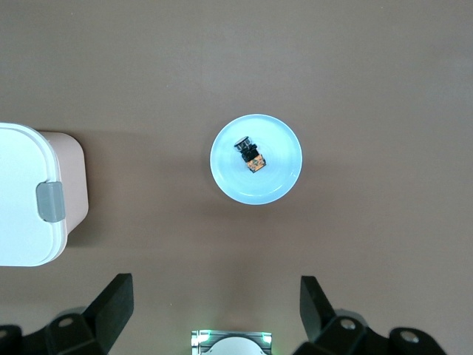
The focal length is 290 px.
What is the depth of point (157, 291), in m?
0.671
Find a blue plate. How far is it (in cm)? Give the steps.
Position in the image: (260, 188)
Edges: (224, 127), (288, 191)
Span in pixels = √((288 - 224)² + (191 - 127)²) = 91 px
Physical span ≈ 18.5 cm
Distance = focal length × physical span / span in pixels = 290 × 18.5 / 91 = 59.0 cm
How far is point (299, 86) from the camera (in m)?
0.559
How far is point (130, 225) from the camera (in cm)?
62.9
